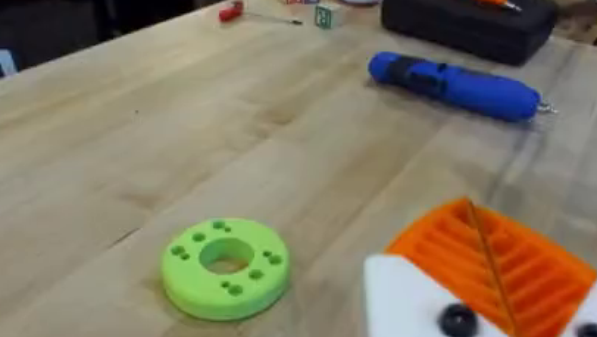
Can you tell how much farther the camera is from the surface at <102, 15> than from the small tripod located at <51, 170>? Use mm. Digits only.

Can't see any small tripod

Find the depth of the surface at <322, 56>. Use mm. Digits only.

740

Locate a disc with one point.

<225, 268>

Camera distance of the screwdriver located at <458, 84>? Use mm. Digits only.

611

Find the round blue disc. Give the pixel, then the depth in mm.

Can't see any round blue disc

